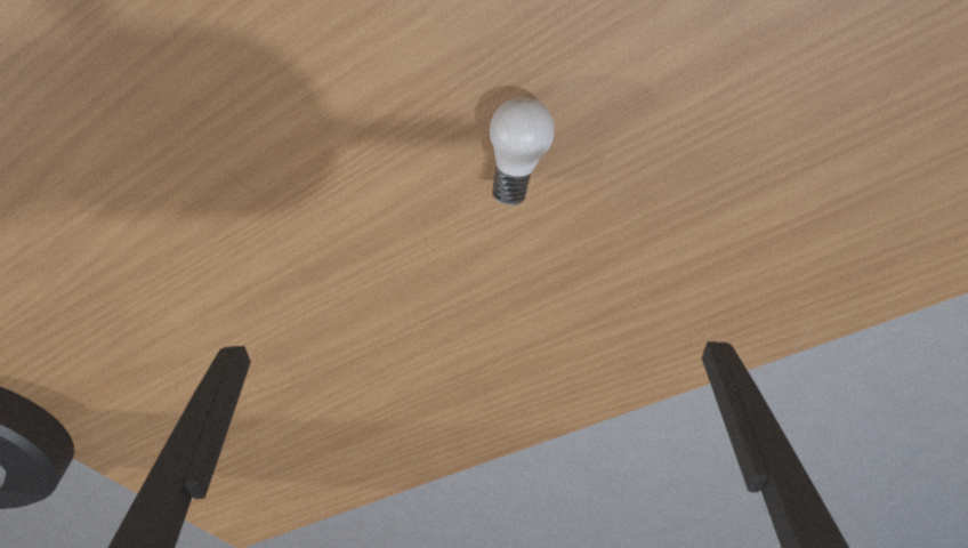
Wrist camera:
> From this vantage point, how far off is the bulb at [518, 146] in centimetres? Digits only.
19.2
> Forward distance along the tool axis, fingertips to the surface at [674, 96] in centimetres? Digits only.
9.8
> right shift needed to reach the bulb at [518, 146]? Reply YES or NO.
YES
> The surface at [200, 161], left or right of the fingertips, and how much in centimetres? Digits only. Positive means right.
-9.6
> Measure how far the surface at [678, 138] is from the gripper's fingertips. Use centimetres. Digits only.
11.9
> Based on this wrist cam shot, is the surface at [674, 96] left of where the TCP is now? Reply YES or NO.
NO
